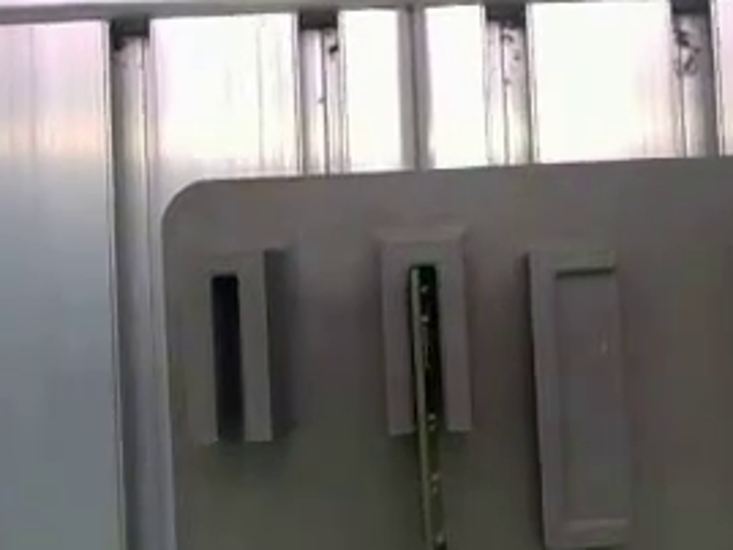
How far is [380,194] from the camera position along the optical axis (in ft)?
0.722

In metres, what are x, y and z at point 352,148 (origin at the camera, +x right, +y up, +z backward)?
(-0.003, 0.027, -0.228)

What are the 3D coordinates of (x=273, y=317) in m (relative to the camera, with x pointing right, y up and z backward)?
(-0.017, -0.008, -0.206)

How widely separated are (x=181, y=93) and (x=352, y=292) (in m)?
0.056

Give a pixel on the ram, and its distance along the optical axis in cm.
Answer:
(434, 450), 21.1 cm

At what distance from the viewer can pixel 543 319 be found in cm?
20.8

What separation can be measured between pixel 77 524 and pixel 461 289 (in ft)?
0.318

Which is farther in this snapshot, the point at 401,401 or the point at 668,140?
the point at 668,140

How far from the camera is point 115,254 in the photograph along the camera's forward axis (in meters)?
0.232

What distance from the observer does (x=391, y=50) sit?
0.228m

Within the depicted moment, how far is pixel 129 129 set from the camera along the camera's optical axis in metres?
0.233

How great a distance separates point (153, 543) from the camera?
0.231 m

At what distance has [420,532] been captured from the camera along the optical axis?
22.0cm

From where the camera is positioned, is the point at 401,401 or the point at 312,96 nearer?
the point at 401,401

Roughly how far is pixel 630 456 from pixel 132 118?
0.126 metres

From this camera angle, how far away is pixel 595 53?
22.6 cm

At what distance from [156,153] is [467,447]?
89 mm
